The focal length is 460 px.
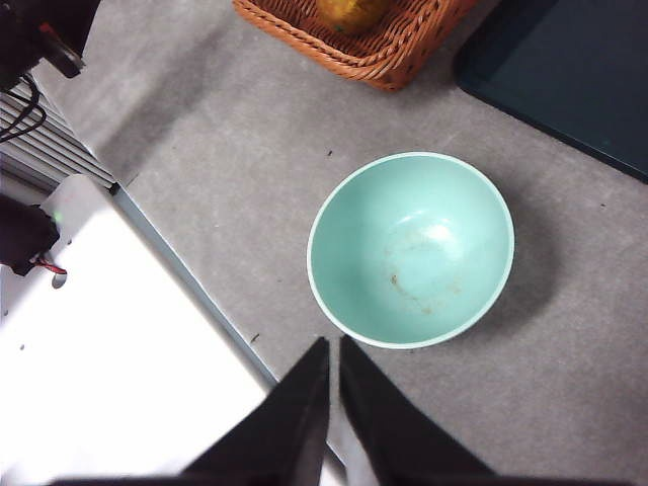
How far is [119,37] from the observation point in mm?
552

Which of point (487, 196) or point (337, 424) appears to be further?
point (337, 424)

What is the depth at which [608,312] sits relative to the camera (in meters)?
0.26

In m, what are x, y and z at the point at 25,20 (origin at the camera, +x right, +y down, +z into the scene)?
(-0.231, -0.167, 0.342)

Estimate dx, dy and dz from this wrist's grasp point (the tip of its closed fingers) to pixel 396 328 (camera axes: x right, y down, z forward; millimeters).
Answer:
(39, 25, 162)

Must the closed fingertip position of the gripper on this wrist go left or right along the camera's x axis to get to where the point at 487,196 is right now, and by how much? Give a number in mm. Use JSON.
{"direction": "right", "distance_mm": 91}

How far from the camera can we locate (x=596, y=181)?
0.942 ft

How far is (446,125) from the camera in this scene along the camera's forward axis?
34.2 centimetres

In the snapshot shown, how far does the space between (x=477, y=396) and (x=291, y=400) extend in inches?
8.44

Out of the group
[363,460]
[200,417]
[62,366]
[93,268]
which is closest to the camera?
[363,460]

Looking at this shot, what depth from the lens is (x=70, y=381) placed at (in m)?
0.39

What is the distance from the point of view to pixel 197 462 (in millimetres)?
70

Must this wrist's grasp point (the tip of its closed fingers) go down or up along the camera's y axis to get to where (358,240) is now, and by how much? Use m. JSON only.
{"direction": "up", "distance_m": 0.030}

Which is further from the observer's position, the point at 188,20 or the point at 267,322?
the point at 188,20

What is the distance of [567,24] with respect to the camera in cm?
32.8

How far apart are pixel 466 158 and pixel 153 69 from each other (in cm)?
36.6

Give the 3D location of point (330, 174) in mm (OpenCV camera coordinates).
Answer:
(-1, -54, 366)

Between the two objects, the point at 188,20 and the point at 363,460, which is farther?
the point at 188,20

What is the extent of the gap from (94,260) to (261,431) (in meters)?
0.41

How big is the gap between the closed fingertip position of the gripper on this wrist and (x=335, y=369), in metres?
0.20

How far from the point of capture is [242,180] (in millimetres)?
399

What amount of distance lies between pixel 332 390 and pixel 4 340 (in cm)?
34.3

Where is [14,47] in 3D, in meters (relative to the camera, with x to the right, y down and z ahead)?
(-0.241, -0.148, 0.345)

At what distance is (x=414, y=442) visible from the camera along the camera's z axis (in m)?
0.07

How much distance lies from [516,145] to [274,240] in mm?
191

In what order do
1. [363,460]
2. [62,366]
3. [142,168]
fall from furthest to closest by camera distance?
[142,168]
[62,366]
[363,460]

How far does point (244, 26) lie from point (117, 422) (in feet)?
1.27
